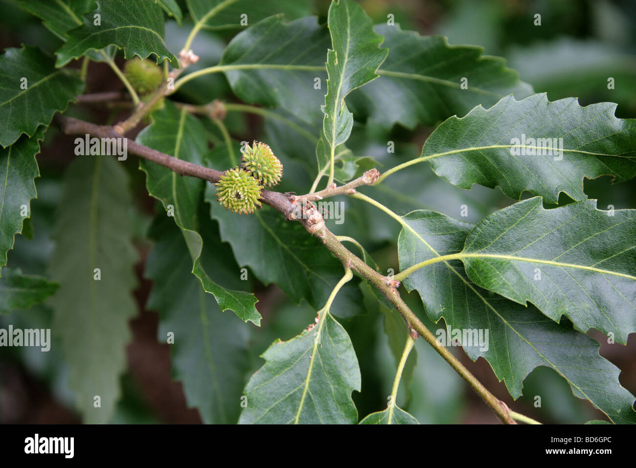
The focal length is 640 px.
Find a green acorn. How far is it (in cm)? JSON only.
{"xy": [238, 191], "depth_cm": 22.1}
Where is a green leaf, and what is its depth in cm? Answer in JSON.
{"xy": [87, 295], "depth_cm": 33.0}
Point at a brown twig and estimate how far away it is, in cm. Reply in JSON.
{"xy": [311, 228], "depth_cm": 21.9}
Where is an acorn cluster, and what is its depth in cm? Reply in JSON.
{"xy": [248, 179], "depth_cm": 22.2}
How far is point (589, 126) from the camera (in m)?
0.220
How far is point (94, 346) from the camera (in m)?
0.330
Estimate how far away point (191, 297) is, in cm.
31.5
